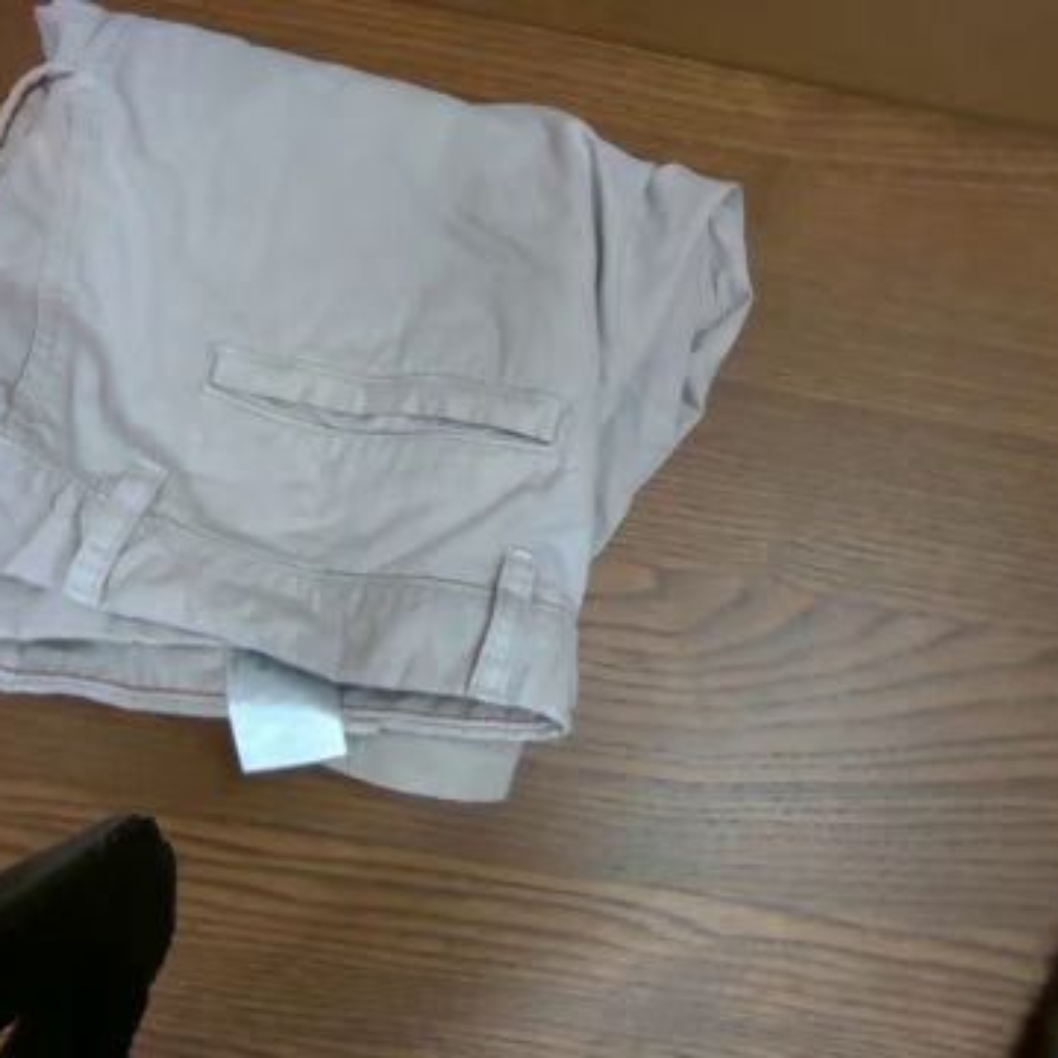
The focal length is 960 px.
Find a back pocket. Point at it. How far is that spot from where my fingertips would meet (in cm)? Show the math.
Where the fingertips would meet: pixel (619, 869), depth ≈ 9.5 cm
Back pocket: pixel (395, 407), depth ≈ 35.1 cm
Ahead = object depth − fingertip depth = 35.1 − 9.5 = 25.6 cm
Right of the fingertips ≈ -8.5 cm
Down from the fingertips ≈ -8.0 cm
Distance = √(ahead² + right² + down²) = √(25.6² + (-8.5)² + (-8.0)²) = 28.1 cm
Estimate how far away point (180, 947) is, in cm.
33.5
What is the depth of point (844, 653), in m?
0.393
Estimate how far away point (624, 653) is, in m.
0.382
